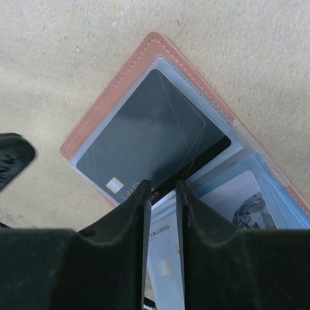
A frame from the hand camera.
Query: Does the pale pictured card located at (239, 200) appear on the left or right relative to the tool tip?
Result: right
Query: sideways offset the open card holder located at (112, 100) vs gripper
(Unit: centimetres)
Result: left by 3.0 cm
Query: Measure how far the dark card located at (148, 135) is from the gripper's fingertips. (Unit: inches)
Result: about 1.2 in
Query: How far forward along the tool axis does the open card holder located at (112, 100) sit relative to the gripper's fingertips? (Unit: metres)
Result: about 0.037 m
